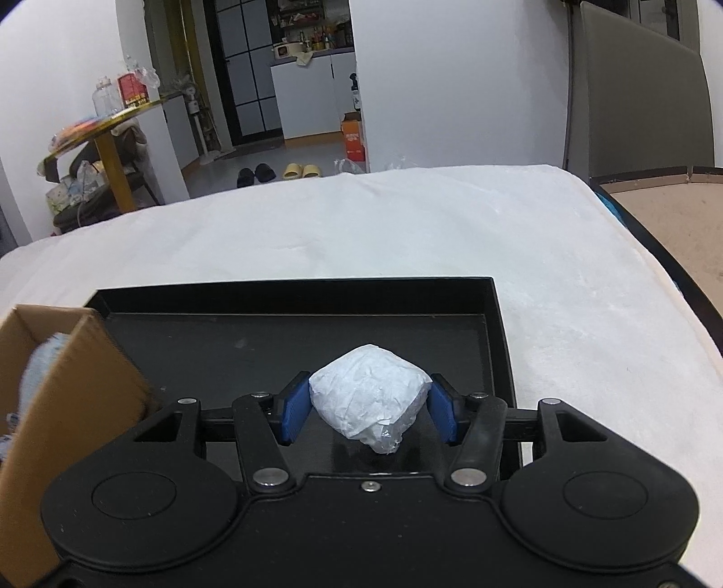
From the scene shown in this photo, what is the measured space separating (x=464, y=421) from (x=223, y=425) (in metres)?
0.075

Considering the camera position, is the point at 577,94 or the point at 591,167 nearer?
the point at 591,167

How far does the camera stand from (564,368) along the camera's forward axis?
0.177 meters

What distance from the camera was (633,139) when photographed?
38.0 centimetres

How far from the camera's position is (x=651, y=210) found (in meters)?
0.299

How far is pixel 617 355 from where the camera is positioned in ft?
0.567

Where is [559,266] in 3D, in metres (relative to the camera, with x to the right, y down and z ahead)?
(0.162, -0.026, 0.252)

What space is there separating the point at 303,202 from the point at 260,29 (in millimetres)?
2689

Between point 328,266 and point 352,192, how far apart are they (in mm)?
168

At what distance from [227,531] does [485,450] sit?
58mm

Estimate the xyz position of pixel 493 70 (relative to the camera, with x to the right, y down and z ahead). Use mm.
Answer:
(462, -835, 976)

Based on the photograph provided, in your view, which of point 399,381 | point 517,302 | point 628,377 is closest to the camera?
point 399,381

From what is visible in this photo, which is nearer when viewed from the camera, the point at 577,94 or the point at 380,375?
the point at 380,375

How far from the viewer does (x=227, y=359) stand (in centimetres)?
21.8

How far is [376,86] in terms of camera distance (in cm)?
107.3

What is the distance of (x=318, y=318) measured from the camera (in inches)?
9.27

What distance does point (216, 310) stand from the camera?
0.830 ft

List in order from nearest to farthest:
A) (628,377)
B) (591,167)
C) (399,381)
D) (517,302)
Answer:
(399,381) → (628,377) → (517,302) → (591,167)

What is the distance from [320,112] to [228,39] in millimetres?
1220

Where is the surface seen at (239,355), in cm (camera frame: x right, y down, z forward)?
(-8.8, 4.0, 21.9)

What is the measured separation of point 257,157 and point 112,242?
202.6 centimetres

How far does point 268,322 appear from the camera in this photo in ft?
0.785

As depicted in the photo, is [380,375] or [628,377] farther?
[628,377]
